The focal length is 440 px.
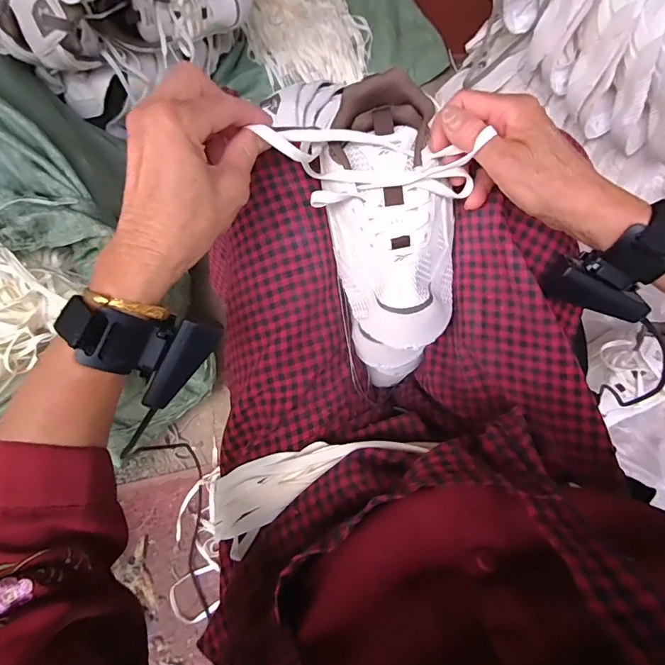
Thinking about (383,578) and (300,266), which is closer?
(383,578)

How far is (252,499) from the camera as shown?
0.366 metres

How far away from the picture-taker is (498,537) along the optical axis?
237mm

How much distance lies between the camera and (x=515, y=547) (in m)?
0.232

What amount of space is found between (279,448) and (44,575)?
0.179m

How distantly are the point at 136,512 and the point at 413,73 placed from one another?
97.0cm

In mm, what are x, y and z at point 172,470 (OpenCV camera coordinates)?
(-281, 242, 765)

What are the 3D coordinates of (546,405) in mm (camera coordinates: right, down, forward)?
(167, 57, 341)

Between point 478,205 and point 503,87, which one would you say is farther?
point 503,87

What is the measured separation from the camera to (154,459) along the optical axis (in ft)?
2.547

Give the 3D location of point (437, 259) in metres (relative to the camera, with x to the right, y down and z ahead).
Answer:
(0.088, -0.061, 0.368)

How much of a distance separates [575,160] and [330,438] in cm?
27.4

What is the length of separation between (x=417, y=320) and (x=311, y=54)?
75.0 cm

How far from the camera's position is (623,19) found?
51.1 centimetres

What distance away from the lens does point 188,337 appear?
0.937ft

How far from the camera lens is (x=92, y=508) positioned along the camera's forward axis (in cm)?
25.2

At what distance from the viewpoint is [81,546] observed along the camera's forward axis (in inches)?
9.75

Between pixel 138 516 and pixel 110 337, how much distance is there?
60.3 centimetres

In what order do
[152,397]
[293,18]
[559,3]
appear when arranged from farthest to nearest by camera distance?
[293,18], [559,3], [152,397]

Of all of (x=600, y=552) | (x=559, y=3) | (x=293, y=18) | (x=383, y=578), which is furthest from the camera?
(x=293, y=18)

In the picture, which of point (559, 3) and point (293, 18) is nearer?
point (559, 3)

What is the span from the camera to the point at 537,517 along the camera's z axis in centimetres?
22.5

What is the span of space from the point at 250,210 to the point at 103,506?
245 mm
